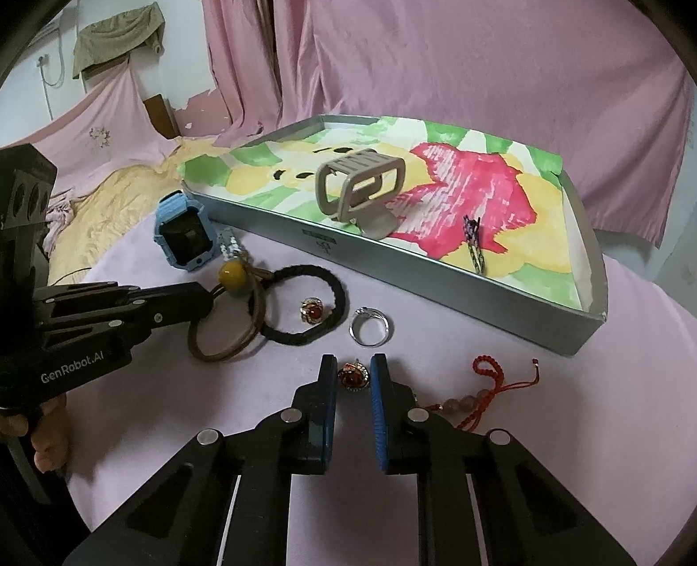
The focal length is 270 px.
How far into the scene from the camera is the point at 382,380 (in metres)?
0.096

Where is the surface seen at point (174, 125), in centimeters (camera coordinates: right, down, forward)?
(-154.2, -142.0, 175.9)

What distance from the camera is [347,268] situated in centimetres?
16.8

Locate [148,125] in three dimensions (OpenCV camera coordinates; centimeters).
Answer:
(-164.4, -131.7, 150.1)

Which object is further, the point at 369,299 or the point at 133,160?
the point at 133,160

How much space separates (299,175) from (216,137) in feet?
5.966

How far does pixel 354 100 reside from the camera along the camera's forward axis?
775 millimetres

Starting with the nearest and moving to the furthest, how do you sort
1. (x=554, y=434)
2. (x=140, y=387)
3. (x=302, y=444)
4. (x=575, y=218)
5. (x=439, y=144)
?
1. (x=302, y=444)
2. (x=554, y=434)
3. (x=140, y=387)
4. (x=575, y=218)
5. (x=439, y=144)

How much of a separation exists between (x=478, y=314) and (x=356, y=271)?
7.4 centimetres

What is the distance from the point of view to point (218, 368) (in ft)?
0.423

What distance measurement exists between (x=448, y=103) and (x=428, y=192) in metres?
0.721

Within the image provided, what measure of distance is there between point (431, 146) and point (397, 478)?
322 millimetres

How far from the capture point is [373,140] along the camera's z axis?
317 millimetres

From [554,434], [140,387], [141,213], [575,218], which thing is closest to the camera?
[554,434]

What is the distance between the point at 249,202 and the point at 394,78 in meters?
0.793

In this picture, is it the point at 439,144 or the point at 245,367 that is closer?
the point at 245,367

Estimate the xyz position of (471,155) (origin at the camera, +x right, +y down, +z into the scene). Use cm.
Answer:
(14.0, -14.6, 26.4)

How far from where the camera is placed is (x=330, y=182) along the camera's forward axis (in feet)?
0.807

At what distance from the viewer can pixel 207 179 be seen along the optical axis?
24.1 centimetres

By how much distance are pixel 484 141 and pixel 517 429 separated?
301mm

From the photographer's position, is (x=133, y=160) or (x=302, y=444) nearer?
(x=302, y=444)

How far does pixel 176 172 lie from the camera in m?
1.263

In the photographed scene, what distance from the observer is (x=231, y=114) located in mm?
1434
